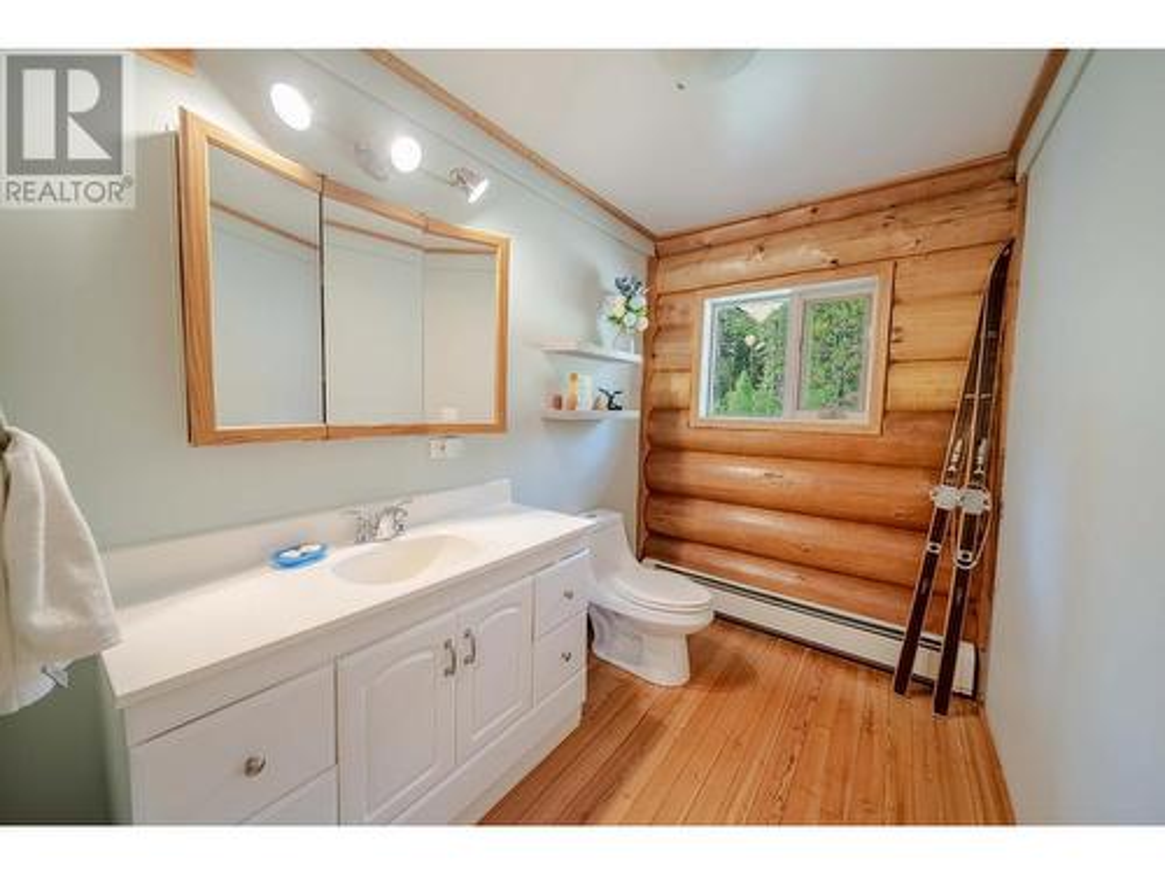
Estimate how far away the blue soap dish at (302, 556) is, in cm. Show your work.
Edge pixels: (271, 563), (327, 550)
True span ≈ 17.2 cm
Span in the image = √((327 − 271)² + (563 − 550)²) = 57 px
Focal length ≈ 430 px
Depth = focal length × true span ÷ span in the image = 430 × 17.2 ÷ 57 = 129.8 cm
